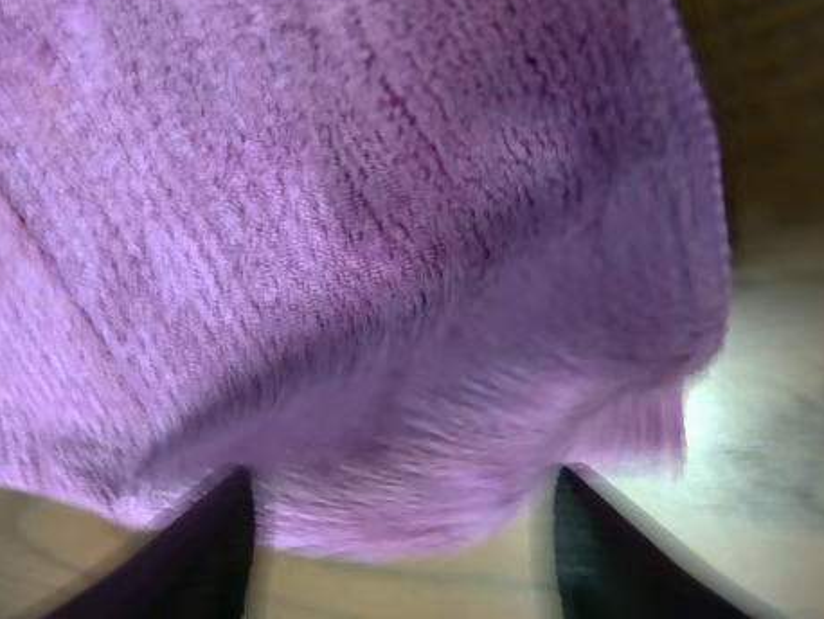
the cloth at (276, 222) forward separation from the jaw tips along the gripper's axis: 5.5 cm
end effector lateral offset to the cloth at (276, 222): Left by 2.7 cm
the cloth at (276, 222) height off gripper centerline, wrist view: Up by 3.1 cm
